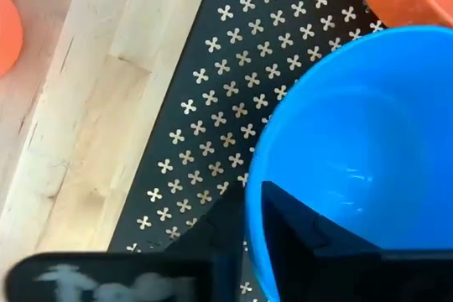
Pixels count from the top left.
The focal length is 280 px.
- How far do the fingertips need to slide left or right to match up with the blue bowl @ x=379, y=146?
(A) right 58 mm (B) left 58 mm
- (A)
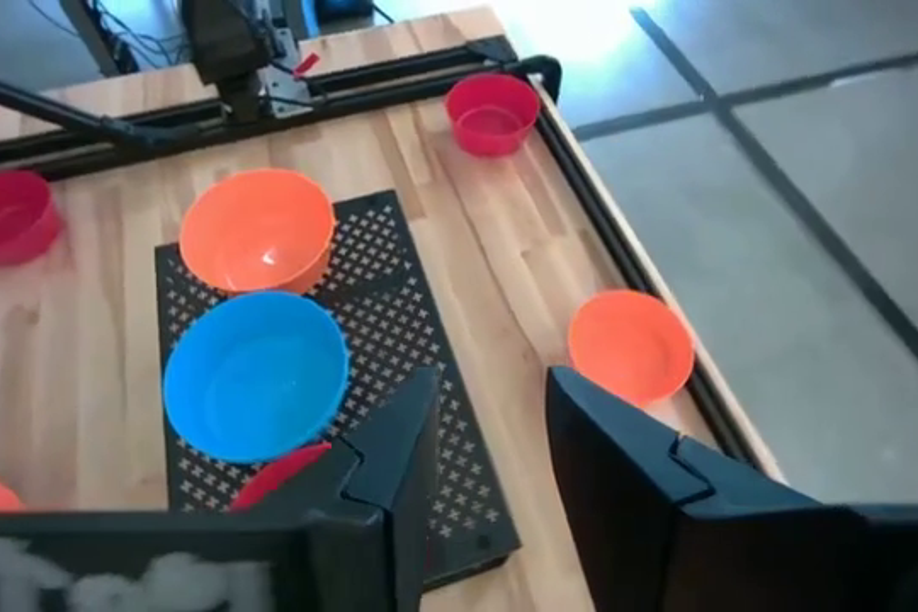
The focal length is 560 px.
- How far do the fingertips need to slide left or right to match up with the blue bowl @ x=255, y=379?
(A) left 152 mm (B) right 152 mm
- (A)
